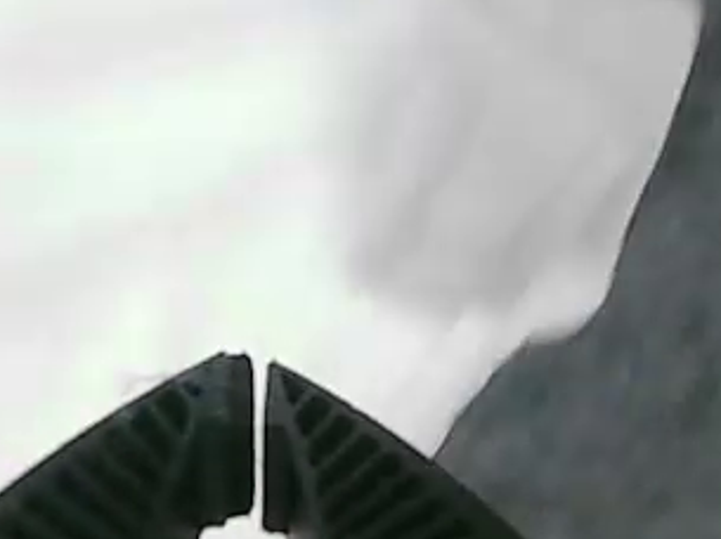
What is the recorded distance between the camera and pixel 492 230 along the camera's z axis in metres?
0.17

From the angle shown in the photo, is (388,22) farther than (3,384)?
No

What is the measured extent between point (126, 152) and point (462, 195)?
53 mm

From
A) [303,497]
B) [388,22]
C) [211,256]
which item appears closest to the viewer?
[303,497]

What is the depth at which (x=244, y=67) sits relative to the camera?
0.16 meters

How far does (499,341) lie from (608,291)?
2.0 centimetres

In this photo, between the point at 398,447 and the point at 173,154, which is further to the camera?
the point at 173,154

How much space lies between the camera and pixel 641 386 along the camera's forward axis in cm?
18.8

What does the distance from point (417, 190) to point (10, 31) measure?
0.216ft

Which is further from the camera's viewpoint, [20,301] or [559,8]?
[20,301]

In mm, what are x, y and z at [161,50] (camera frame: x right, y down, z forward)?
(-30, -33, 157)

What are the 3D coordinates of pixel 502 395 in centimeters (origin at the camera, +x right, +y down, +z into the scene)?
(2.5, 2.2, 18.9)

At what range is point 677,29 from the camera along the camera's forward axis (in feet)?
0.52

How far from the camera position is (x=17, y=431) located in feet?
0.62

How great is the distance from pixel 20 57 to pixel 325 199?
0.168ft

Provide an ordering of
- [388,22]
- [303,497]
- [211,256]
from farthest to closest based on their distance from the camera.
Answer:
[211,256] > [388,22] > [303,497]

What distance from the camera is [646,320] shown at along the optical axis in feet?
0.60

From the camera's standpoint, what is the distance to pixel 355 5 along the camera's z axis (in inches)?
5.86

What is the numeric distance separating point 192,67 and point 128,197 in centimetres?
2.5

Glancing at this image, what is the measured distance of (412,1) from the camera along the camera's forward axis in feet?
0.49

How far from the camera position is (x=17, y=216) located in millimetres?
171

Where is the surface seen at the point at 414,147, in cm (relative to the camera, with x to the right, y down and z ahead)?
(0.8, -1.9, 16.2)

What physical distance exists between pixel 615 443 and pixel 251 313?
0.07m
